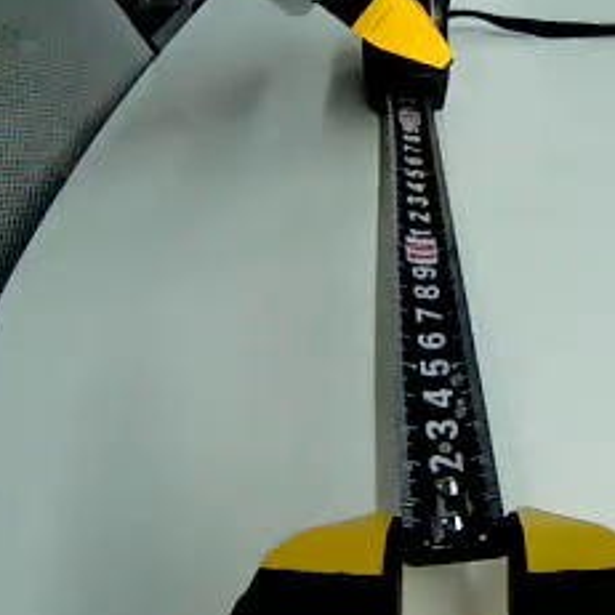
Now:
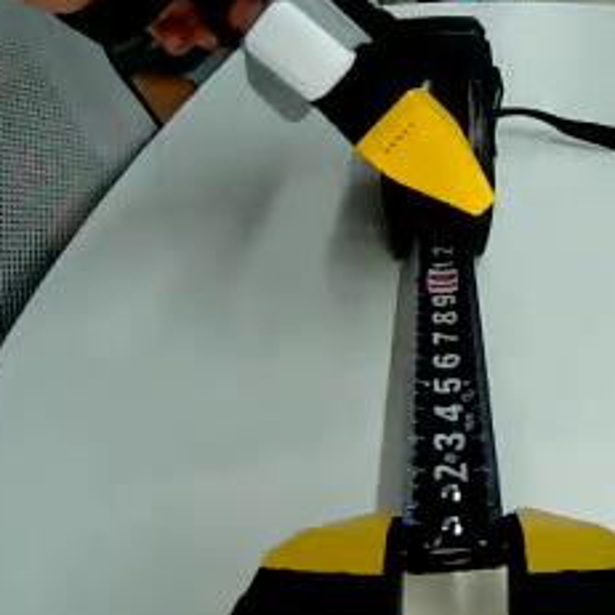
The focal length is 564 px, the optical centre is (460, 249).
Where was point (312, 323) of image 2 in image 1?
[314, 162]
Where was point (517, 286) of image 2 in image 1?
[472, 127]
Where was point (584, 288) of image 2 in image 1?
[524, 126]
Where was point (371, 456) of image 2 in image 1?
[371, 235]
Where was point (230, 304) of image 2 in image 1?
[245, 160]
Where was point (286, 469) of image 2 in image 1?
[306, 251]
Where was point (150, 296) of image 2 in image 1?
[175, 165]
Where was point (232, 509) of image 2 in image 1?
[266, 283]
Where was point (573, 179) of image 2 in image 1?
[512, 61]
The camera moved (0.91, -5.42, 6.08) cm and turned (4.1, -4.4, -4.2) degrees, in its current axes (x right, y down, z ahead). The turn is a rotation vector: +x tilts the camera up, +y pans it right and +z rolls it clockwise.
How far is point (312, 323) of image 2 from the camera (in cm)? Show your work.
Match in image 1: (314, 162)
Lens distortion: small
Corrected for the turn = (314, 162) rotated by (-4.1, 4.4, 4.2) degrees = (366, 195)
Parallax in y = 195 - 323 = -128 px
Pixels from centre = 195 - 249 = -54 px
Depth = (focal length * move down - pixels from centre * move ahead) / parallax = (564 * (-5.42) - (-54) * 6.08) / (-128) = (-3056.88 - (-328.32)) / (-128) = -2728.56 / (-128) = 21.3 cm
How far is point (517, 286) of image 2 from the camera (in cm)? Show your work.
Match in image 1: (472, 127)
Lens distortion: small
Corrected for the turn = (472, 127) rotated by (-4.1, 4.4, 4.2) degrees = (522, 171)
Parallax in y = 171 - 286 = -115 px
Pixels from centre = 171 - 249 = -78 px
Depth = (focal length * move down - pixels from centre * move ahead) / parallax = (564 * (-5.42) - (-78) * 6.08) / (-115) = (-3056.88 - (-474.24)) / (-115) = -2582.64 / (-115) = 22.5 cm
